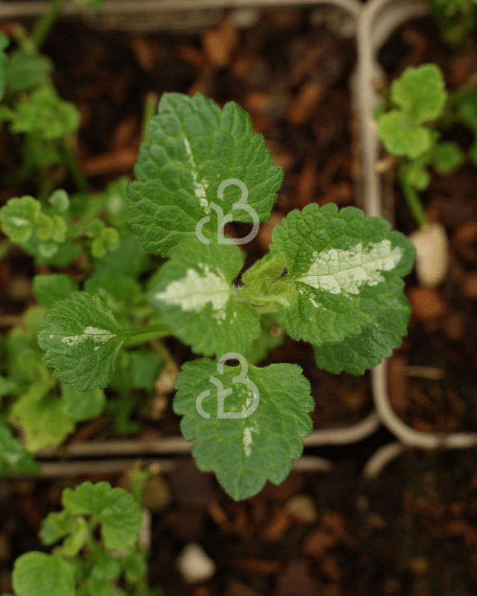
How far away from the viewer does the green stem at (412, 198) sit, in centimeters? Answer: Around 23.7 cm.
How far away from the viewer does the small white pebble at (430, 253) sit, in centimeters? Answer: Around 23.8 cm.
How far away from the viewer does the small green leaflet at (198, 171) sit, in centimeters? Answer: Around 16.6 cm.
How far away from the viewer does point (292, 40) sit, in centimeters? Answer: Around 25.1 cm.
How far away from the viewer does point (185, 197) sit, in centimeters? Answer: Around 16.8 cm.
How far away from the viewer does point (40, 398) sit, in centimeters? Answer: Around 20.4 cm.
